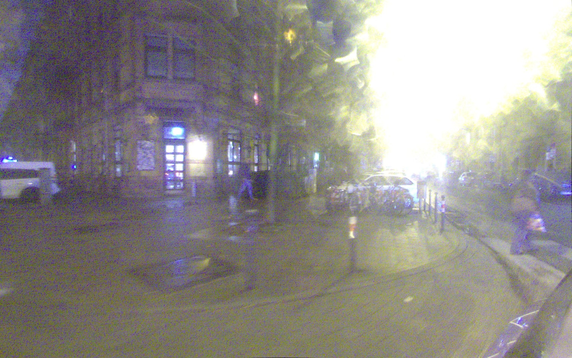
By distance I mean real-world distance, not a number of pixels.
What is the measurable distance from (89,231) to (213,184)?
8.11 meters

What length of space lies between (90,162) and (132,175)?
27.9 feet

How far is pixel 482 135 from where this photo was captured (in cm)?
3499

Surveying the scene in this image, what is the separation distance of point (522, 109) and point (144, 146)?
1276 inches

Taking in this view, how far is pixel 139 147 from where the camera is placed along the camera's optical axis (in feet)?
46.8

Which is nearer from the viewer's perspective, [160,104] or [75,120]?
[160,104]

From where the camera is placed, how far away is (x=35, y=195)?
42.6ft

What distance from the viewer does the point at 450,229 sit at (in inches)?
307

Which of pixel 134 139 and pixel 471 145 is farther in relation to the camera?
pixel 471 145

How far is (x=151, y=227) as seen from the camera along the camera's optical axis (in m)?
7.15

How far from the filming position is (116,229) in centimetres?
700

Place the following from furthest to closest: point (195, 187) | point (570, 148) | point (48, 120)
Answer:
point (48, 120), point (570, 148), point (195, 187)

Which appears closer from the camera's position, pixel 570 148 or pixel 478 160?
pixel 570 148

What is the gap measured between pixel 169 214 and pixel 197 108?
21.0 ft

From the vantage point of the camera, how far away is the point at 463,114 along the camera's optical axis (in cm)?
5035

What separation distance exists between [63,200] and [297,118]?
11.3 meters

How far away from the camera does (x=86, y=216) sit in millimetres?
8981

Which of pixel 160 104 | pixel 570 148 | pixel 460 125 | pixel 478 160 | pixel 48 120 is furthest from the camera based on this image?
pixel 460 125

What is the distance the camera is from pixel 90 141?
2021 cm

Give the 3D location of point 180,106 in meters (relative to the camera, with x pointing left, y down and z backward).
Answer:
(4.86, -3.17, -14.24)

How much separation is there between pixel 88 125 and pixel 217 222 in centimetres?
1670

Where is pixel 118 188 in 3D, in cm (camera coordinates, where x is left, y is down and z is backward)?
(851, 66, -1536)

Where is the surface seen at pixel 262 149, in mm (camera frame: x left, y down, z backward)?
(1408, -1736, -20676)
